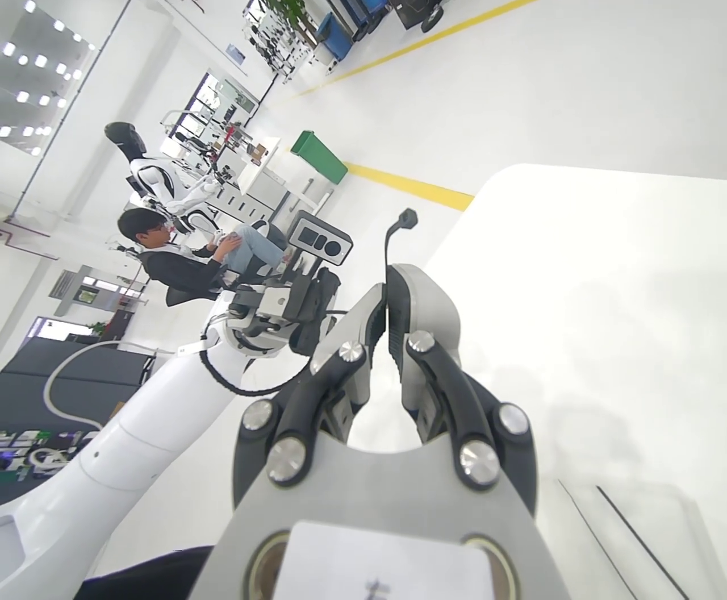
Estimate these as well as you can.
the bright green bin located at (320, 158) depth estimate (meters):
2.34
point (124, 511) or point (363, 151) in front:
point (124, 511)
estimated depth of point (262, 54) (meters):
5.39
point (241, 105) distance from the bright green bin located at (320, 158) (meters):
5.12
